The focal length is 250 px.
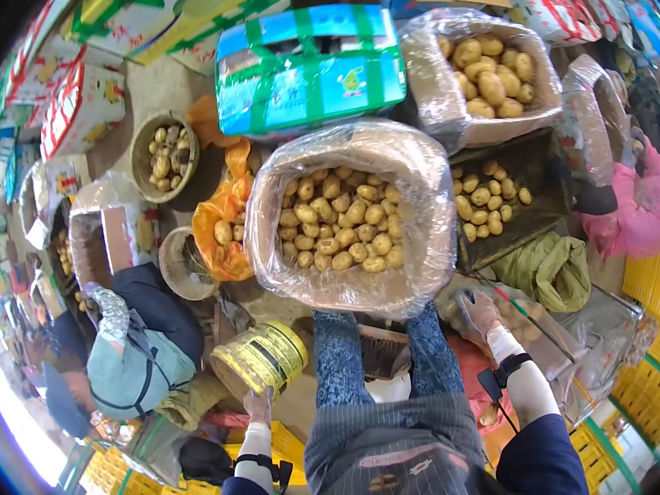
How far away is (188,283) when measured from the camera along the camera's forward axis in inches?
32.72

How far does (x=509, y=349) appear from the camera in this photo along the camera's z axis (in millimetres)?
342

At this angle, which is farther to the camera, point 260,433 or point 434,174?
point 434,174

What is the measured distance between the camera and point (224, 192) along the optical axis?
2.769 feet

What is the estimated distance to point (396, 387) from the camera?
0.987 meters

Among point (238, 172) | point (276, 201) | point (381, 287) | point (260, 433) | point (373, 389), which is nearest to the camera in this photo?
point (260, 433)

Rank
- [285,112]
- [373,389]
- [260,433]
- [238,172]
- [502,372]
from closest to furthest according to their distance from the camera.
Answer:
[502,372] < [260,433] < [285,112] < [238,172] < [373,389]

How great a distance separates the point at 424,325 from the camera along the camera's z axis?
0.747 metres

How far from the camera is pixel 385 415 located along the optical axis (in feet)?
1.539

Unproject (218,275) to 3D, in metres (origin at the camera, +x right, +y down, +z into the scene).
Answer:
(-0.353, 0.089, 0.742)

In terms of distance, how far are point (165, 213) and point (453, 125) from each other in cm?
115.1

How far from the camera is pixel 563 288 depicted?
0.650 m

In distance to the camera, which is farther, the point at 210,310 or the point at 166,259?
the point at 210,310

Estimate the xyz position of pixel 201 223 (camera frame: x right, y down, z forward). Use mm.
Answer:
(-420, -74, 751)

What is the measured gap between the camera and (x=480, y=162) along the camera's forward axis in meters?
0.821

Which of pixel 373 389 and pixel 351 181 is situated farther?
pixel 373 389

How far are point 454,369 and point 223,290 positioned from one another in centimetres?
90.4

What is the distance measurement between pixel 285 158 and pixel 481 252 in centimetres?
73.7

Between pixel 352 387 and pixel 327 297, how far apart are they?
0.255m

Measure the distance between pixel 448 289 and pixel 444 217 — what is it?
1.617ft

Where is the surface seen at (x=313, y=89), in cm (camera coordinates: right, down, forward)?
(-4.5, -36.9, 51.1)

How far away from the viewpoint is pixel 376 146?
1.835 ft

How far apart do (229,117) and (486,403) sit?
3.761ft
